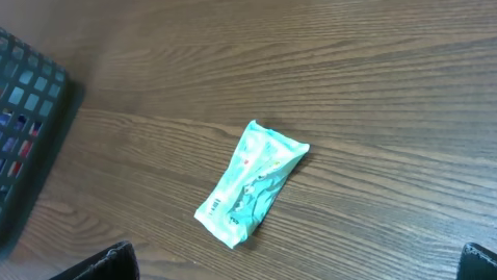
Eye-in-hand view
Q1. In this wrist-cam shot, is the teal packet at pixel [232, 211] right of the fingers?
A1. No

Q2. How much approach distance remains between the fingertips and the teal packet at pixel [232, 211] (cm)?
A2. 19.3 cm

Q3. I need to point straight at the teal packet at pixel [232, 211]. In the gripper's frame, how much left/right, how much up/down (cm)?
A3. 6.2 cm to the left, 12.8 cm down

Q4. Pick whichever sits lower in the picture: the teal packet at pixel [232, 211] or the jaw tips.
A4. The jaw tips

